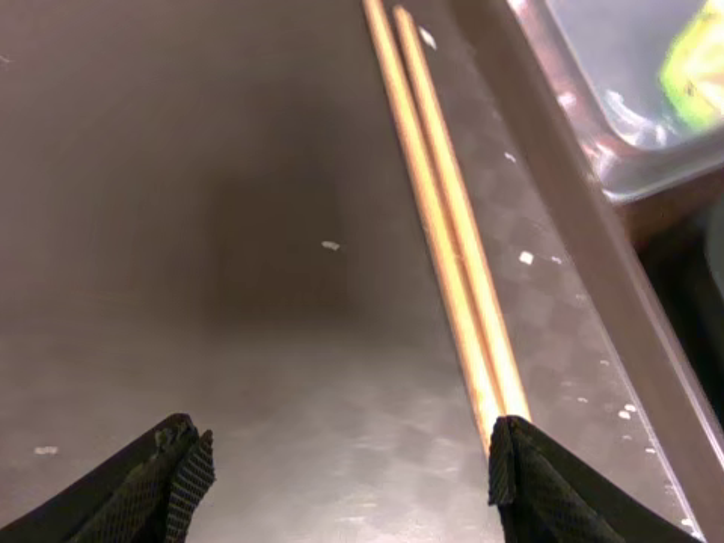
Operator: Quick sanity check: the surface at (432, 55) more than 400 millimetres out from the camera?
1. No
2. Yes
Robot: 1
Operator: camera to the surface at (68, 361) distance pls
1. 241 millimetres
2. 354 millimetres
3. 521 millimetres
4. 164 millimetres
Robot: 4
Operator: depth of the surface at (85, 334)
1. 87 millimetres
2. 318 millimetres
3. 45 millimetres
4. 166 millimetres
Robot: 4
